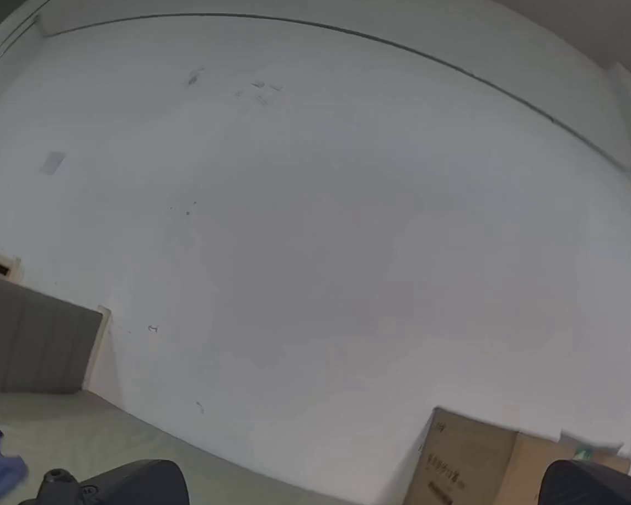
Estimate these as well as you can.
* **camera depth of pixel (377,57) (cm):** 190.6
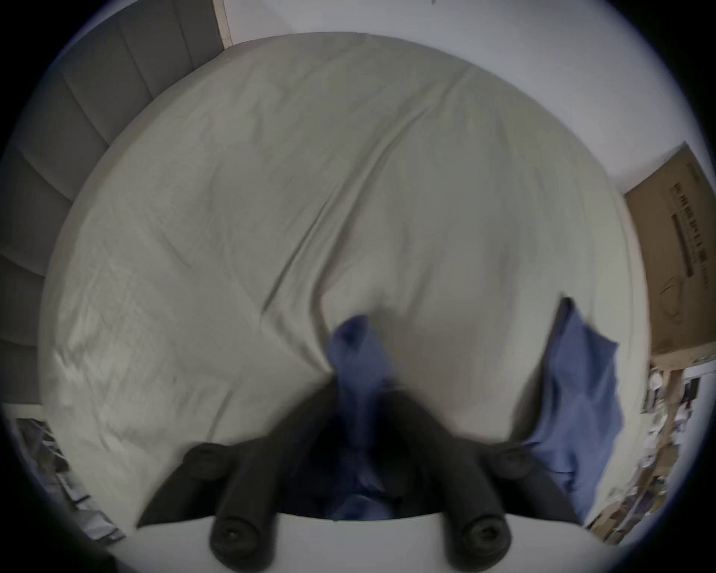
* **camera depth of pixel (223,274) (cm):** 10.6
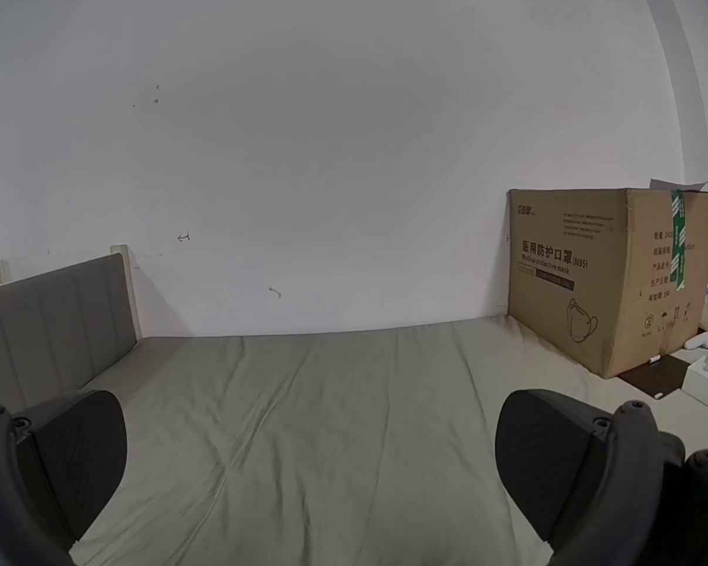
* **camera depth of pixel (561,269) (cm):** 94.3
